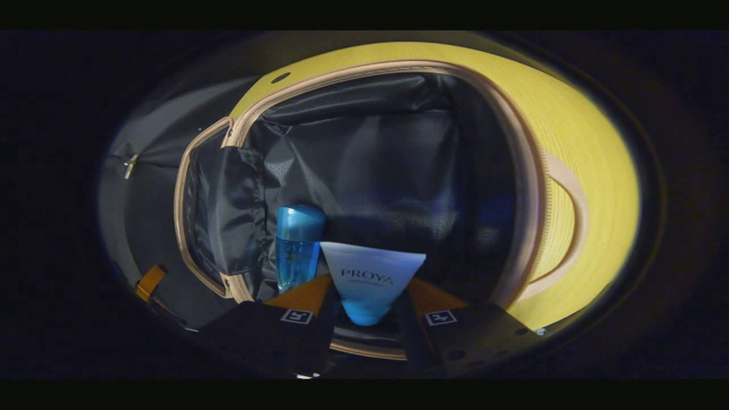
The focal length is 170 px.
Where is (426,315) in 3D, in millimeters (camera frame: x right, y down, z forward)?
(34, 60, 75)

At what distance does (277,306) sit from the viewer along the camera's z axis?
77 millimetres

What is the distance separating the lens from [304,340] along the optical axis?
5.1 centimetres

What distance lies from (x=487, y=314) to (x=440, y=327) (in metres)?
0.032

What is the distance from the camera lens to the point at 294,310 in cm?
7.8

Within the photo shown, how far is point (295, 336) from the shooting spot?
5.3cm

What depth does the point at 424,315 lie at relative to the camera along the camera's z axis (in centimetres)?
7.6

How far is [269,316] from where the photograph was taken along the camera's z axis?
6.5 centimetres

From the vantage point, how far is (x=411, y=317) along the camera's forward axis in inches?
3.21

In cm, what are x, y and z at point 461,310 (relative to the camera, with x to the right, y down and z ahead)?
(5.6, 6.0, 7.2)

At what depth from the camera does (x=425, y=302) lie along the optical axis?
9.1 centimetres

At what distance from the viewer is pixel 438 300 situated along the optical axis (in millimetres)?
90

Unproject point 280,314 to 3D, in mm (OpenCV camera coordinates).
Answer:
(-46, 59, 70)
